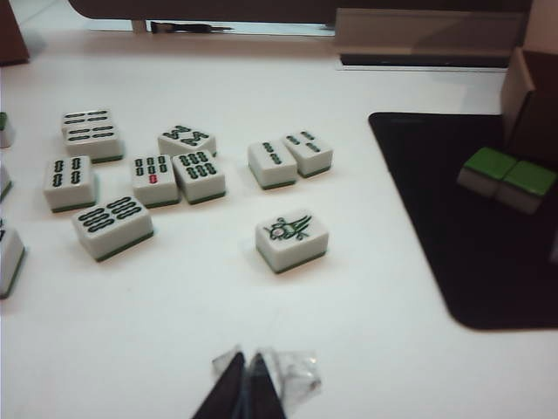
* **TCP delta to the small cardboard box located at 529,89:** right 224 mm, up 2 mm and forward 301 mm
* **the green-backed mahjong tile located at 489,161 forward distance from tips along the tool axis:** 262 mm
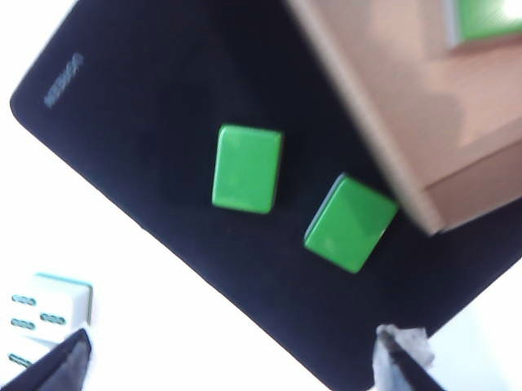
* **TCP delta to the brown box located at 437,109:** right 100 mm, up 23 mm and forward 135 mm
